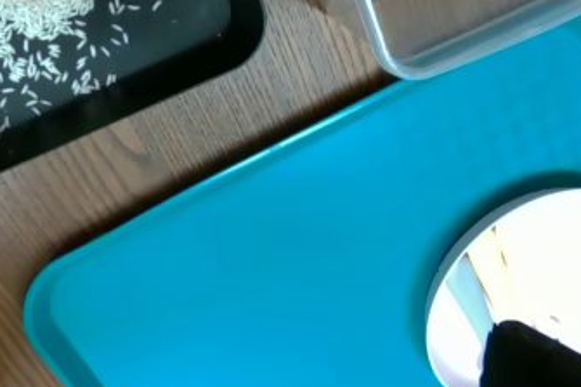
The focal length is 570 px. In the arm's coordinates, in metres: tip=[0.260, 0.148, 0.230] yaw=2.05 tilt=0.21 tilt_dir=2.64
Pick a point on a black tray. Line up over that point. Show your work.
Black tray: pixel (184, 54)
Going straight down, the gripper lands at: (145, 62)
Gap right in the image: about 0.021 m
Gap up in the image: about 0.004 m
Image right, in the arm's axes = (cos(yaw), sin(yaw)) = (cos(2.05), sin(2.05)) = (-0.461, 0.887)
Image up, in the arm's axes = (-sin(yaw), cos(yaw)) = (-0.887, -0.461)
Move = gap right * image right + gap up * image up = 0.021 * (-0.461, 0.887) + 0.004 * (-0.887, -0.461) = (-0.013, 0.017) m
Target = tip + move = (0.260, 0.148) + (-0.013, 0.017) = (0.247, 0.165) m
Distance to move = sqrt((-0.013)^2 + 0.017^2) = 0.021 m
Already lined up (within 0.02 m)? 0.021 >= 0.02, so no
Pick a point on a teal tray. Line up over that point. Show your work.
Teal tray: pixel (226, 323)
Going straight down, the gripper lands at: (145, 62)
Gap right in the image: about 0.048 m
Gap up in the image: about -0.181 m
Image right, in the arm's axes = (cos(yaw), sin(yaw)) = (cos(2.05), sin(2.05)) = (-0.461, 0.887)
Image up, in the arm's axes = (-sin(yaw), cos(yaw)) = (-0.887, -0.461)
Move = gap right * image right + gap up * image up = 0.048 * (-0.461, 0.887) + (-0.181) * (-0.887, -0.461) = (0.138, 0.126) m
Target = tip + move = (0.260, 0.148) + (0.138, 0.126) = (0.398, 0.274) m
Distance to move = sqrt(0.138^2 + 0.126^2) = 0.187 m
Already lined up (within 0.02 m)? 0.187 >= 0.02, so no
